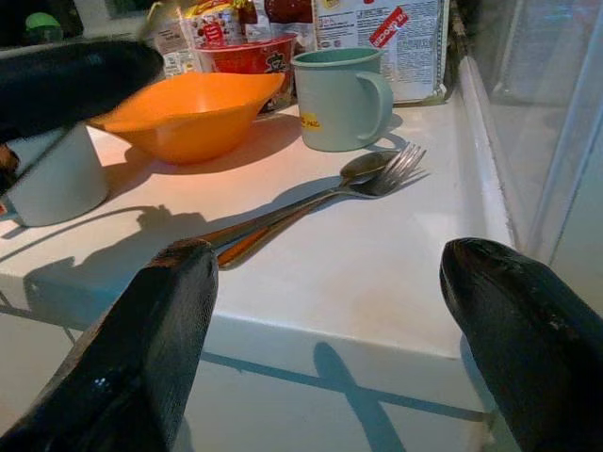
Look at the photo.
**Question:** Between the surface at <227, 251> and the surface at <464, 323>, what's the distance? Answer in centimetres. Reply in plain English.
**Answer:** I'd say 16.3 cm.

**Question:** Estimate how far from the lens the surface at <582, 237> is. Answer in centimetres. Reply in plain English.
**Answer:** Depth: 11.5 cm.

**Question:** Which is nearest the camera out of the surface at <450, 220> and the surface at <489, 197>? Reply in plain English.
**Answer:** It's the surface at <489, 197>.

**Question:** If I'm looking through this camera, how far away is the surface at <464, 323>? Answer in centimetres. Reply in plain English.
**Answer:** I'd estimate 9.0 cm.

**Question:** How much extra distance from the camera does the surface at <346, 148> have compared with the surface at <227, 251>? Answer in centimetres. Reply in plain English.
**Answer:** Looks like 11.8 cm.

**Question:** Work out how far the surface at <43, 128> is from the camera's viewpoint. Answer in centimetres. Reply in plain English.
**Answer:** It's 14.1 cm away.

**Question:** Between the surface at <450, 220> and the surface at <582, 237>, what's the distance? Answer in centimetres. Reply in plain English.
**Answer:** roughly 12.1 cm

